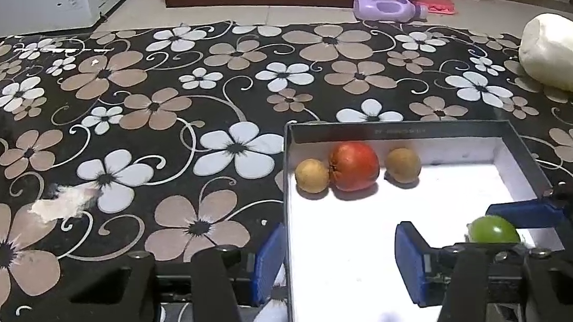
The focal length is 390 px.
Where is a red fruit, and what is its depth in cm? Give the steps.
Pixel: (354, 163)
Edge pixels: (352, 142), (356, 190)
Span in the image = √((356 − 352)² + (190 − 142)²) = 48 px
Real span ≈ 3.2 cm
Distance from the camera = focal length × real span ÷ span in the image = 390 × 3.2 ÷ 48 = 26.0 cm
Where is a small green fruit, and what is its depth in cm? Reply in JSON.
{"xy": [491, 227], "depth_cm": 21.8}
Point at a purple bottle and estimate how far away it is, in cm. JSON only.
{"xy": [368, 7], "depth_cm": 158.2}
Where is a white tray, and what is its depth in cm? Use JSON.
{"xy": [345, 282], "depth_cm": 21.9}
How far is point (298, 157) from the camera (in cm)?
26.9
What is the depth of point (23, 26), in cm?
133.0
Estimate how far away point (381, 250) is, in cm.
23.8
